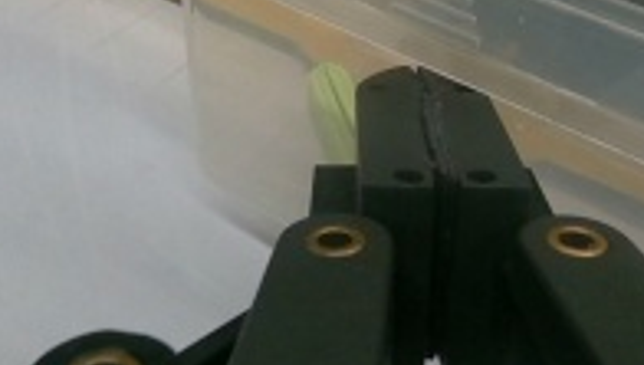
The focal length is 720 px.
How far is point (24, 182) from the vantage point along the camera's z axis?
0.662ft

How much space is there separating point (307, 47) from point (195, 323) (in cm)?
9.0

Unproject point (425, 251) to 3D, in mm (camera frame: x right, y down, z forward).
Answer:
(12, 8, 81)

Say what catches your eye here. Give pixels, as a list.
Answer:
- pulled-out clear drawer (550,31)

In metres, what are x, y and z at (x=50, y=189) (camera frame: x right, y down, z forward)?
(-0.074, 0.001, 0.200)

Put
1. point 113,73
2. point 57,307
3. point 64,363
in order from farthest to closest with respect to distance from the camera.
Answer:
point 113,73 → point 57,307 → point 64,363

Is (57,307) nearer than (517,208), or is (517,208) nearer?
(517,208)

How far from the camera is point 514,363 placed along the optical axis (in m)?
0.079

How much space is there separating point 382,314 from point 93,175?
157mm

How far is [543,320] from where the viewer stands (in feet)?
0.221

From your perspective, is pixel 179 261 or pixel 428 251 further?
pixel 179 261

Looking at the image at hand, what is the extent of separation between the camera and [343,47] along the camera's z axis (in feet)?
0.329

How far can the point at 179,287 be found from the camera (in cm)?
18.1

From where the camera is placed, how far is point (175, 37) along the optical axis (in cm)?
24.9

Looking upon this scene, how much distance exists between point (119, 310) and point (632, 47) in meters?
0.139

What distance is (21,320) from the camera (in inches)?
6.84

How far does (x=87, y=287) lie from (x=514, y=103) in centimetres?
12.8

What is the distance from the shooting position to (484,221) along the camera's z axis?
77 mm
